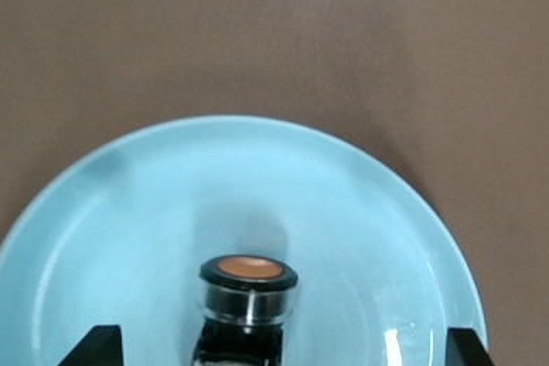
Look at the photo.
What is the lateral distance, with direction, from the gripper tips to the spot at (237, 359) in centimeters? Looks like 1.7 centimeters to the left.
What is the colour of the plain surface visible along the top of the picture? Brown
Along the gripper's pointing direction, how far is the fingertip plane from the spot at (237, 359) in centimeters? Roughly 1.8 centimeters ahead of the tips.
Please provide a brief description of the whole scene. A light blue, glossy plate rests on a plain brown surface. In front of it, at the lower centre, is a black cylindrical object with a silver band and an orange-brown circular top. Dark, pointed parts, probably the gripper's fingers, are visible near the lower left and lower right.
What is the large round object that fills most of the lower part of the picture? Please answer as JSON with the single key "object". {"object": "plate"}
